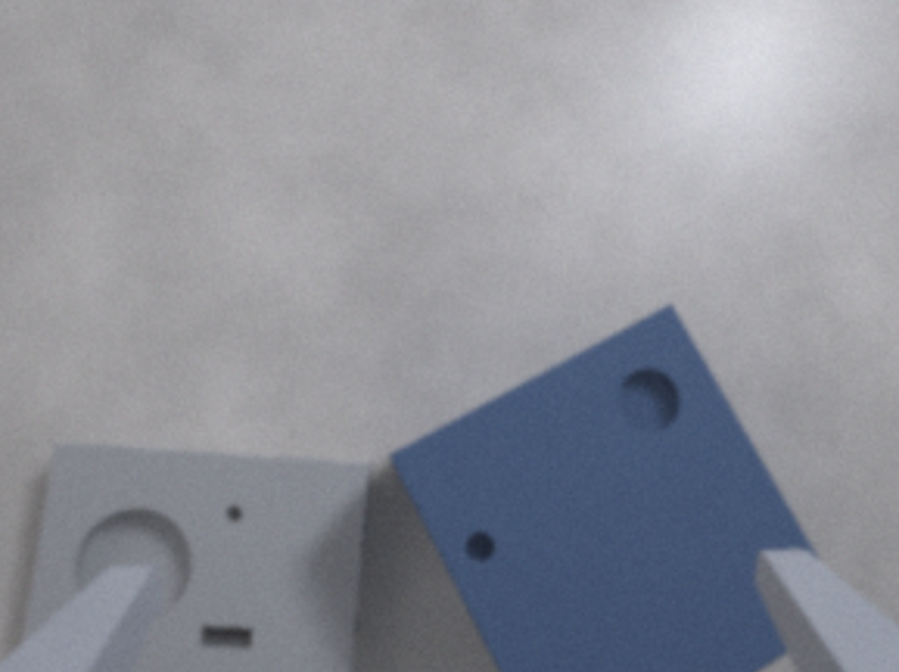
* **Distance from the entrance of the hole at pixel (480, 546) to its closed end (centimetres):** 0.5 cm
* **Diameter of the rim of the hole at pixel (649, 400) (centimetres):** 1.5 cm
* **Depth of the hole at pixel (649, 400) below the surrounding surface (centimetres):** 0.5 cm
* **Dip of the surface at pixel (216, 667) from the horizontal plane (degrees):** 0 degrees
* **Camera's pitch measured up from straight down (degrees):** 10 degrees
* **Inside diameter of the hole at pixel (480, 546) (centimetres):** 0.6 cm
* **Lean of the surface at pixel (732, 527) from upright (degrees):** 90 degrees
